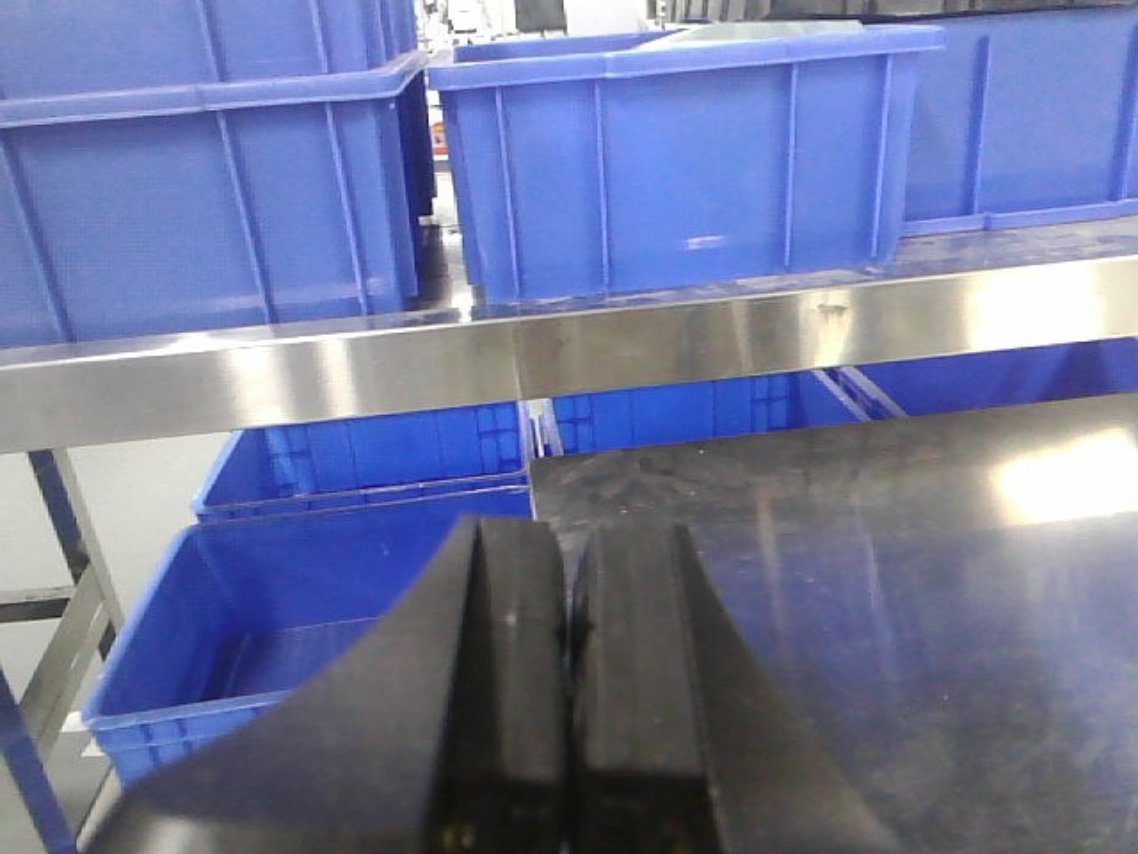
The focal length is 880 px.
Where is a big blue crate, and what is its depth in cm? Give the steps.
Pixel: (614, 168)
Edges: (453, 176), (908, 137)
Span in the image = sqrt((908 - 453)**2 + (176 - 137)**2) = 457 px
Physical span ~ 32.1 cm
Distance from the camera = focal length * physical span / span in the image = 880 * 32.1 / 457 = 61.8 cm
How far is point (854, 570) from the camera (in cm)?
47.0
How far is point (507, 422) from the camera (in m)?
1.140
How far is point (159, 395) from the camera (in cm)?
57.5
